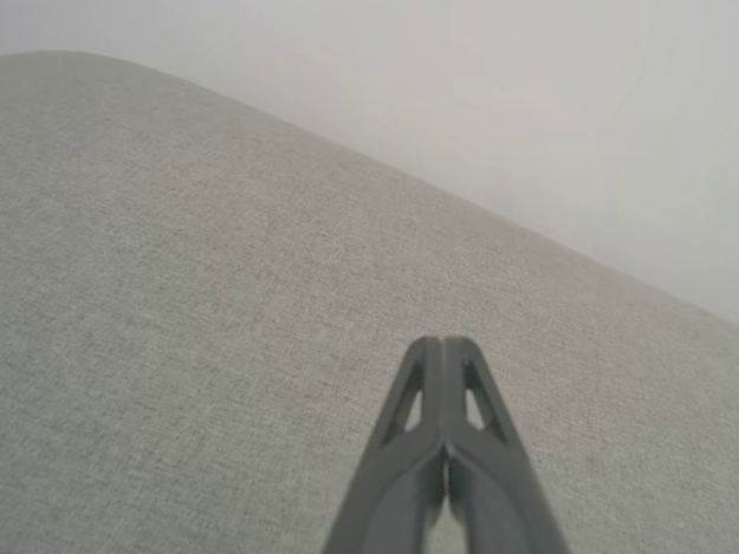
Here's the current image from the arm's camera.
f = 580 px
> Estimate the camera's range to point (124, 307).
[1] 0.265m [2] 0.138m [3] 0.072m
[1] 0.265m
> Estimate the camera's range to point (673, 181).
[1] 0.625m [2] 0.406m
[1] 0.625m
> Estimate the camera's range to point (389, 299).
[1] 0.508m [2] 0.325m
[2] 0.325m
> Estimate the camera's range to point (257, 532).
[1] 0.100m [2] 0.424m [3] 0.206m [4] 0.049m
[3] 0.206m
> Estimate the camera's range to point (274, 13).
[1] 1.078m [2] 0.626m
[2] 0.626m
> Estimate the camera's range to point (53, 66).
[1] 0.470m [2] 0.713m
[1] 0.470m
